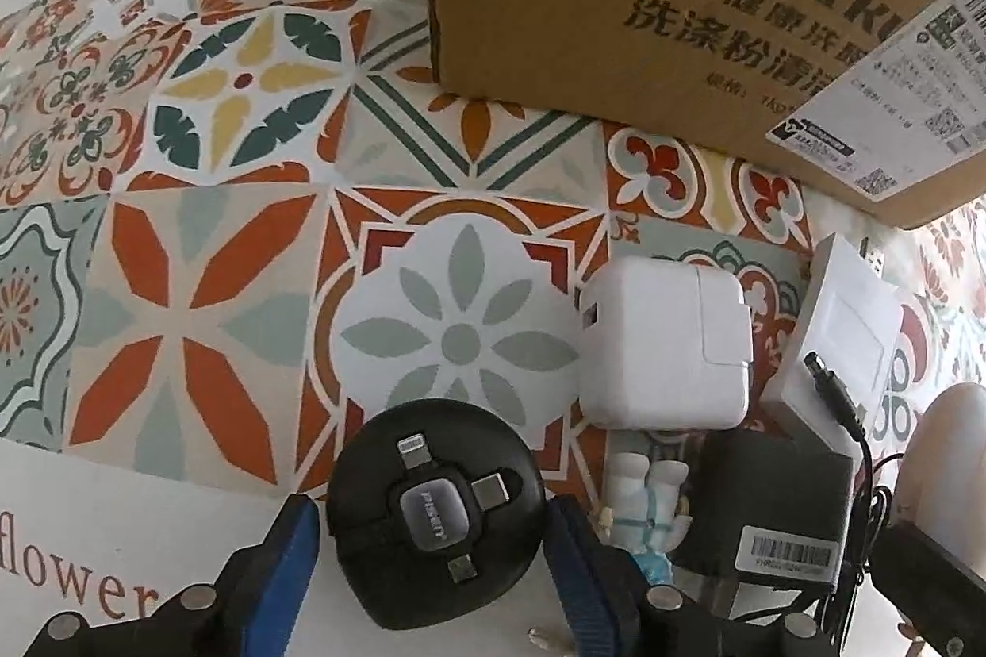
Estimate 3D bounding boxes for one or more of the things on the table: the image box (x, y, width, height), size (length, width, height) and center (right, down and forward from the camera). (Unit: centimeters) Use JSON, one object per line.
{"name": "white charger", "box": [578, 256, 175, 174], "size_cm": [4.7, 4.3, 2.9], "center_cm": [4.6, 0.6, 13.1]}

